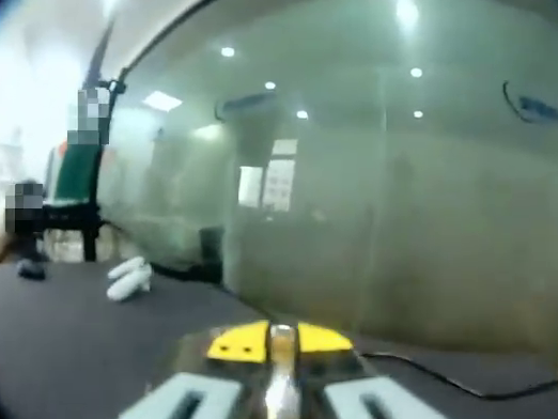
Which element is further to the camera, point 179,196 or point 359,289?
point 179,196

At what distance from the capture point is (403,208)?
1.259 feet

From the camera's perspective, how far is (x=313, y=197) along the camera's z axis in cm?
49.5

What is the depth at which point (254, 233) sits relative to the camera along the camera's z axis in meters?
0.592

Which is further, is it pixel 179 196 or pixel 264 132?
pixel 179 196

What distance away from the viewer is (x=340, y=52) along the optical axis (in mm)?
459

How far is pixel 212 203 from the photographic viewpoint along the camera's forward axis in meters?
0.689

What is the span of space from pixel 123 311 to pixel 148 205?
0.766 m

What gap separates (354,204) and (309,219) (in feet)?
0.356

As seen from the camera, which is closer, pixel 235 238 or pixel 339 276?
pixel 339 276

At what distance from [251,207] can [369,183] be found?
1.018 ft

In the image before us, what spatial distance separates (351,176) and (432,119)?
0.717ft

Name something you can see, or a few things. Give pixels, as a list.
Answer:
- candy [279,388]

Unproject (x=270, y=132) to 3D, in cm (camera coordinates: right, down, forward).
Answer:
(-2.1, -20.4, 56.7)

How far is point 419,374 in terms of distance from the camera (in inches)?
8.85

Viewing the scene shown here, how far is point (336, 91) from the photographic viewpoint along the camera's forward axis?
0.467m

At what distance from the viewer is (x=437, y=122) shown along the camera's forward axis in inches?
13.40

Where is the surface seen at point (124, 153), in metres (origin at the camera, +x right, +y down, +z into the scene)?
(-1.123, -0.423, 1.321)
